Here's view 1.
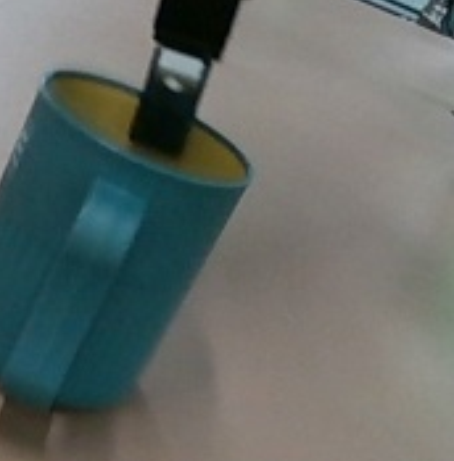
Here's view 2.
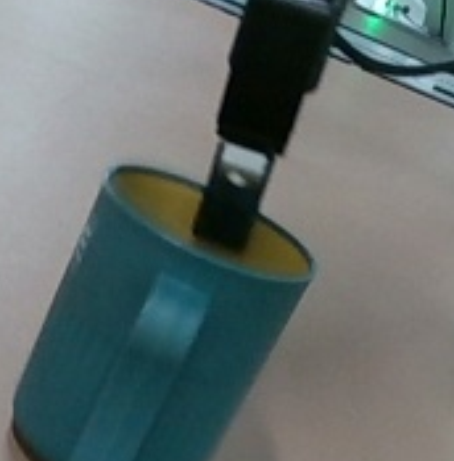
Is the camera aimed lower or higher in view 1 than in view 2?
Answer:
Lower.
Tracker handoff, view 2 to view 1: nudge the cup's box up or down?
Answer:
Up.
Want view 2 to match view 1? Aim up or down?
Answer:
Down.
